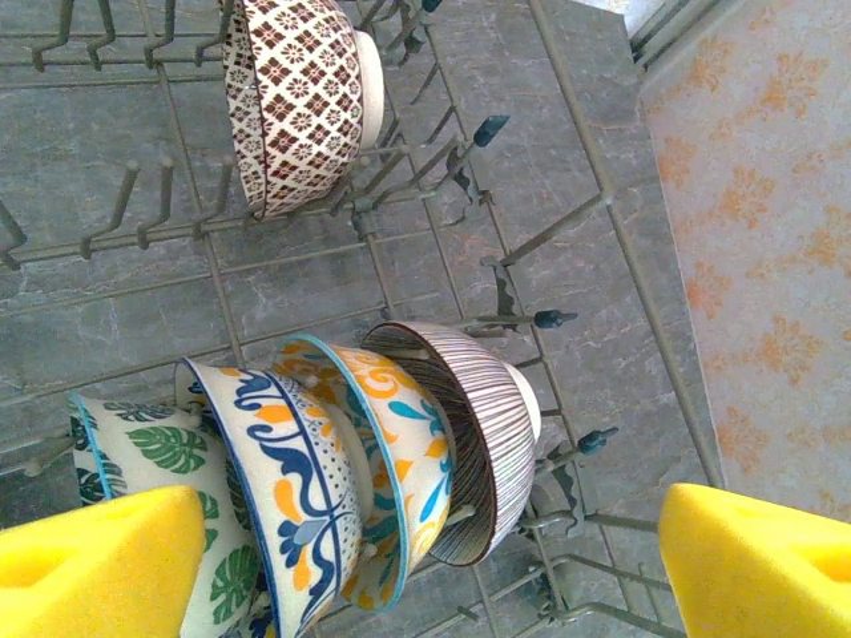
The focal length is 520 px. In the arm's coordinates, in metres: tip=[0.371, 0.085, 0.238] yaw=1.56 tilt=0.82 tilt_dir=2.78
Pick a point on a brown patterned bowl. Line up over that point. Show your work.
Brown patterned bowl: pixel (290, 56)
Where the gripper would land: (340, 494)
Gap right in the image: about -0.031 m
Gap up in the image: about 0.158 m
Image right, in the arm's axes = (cos(yaw), sin(yaw)) = (cos(1.56), sin(1.56)) = (0.011, 1.000)
Image up, in the arm's axes = (-sin(yaw), cos(yaw)) = (-1.000, 0.011)
Move = gap right * image right + gap up * image up = -0.031 * (0.011, 1.000) + 0.158 * (-1.000, 0.011) = (-0.158, -0.029) m
New position = tip + move = (0.371, 0.085) + (-0.158, -0.029) = (0.213, 0.056) m
Length of the move = sqrt((-0.158)^2 + (-0.029)^2) = 0.161 m
Lined up to begin with (within 0.02 m)? 0.161 >= 0.02, so no
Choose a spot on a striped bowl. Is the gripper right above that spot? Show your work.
Striped bowl: pixel (474, 386)
Where the gripper would land: (340, 494)
Gap right in the image: about 0.049 m
Gap up in the image: about 0.040 m
Image right, in the arm's axes = (cos(yaw), sin(yaw)) = (cos(1.56), sin(1.56)) = (0.011, 1.000)
Image up, in the arm's axes = (-sin(yaw), cos(yaw)) = (-1.000, 0.011)
Move = gap right * image right + gap up * image up = 0.049 * (0.011, 1.000) + 0.040 * (-1.000, 0.011) = (-0.039, 0.049) m
New position = tip + move = (0.371, 0.085) + (-0.039, 0.049) = (0.332, 0.134) m
Length of the move = sqrt((-0.039)^2 + 0.049^2) = 0.063 m
Lined up (within 0.02 m)? 0.063 >= 0.02, so no
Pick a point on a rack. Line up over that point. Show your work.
Rack: pixel (406, 36)
Where the gripper would land: (340, 494)
Gap right in the image: about 0.037 m
Gap up in the image: about 0.265 m
Image right, in the arm's axes = (cos(yaw), sin(yaw)) = (cos(1.56), sin(1.56)) = (0.011, 1.000)
Image up, in the arm's axes = (-sin(yaw), cos(yaw)) = (-1.000, 0.011)
Move = gap right * image right + gap up * image up = 0.037 * (0.011, 1.000) + 0.265 * (-1.000, 0.011) = (-0.265, 0.040) m
New position = tip + move = (0.371, 0.085) + (-0.265, 0.040) = (0.106, 0.125) m
Length of the move = sqrt((-0.265)^2 + 0.040^2) = 0.268 m
Lined up to begin with (within 0.02 m)? 0.268 >= 0.02, so no
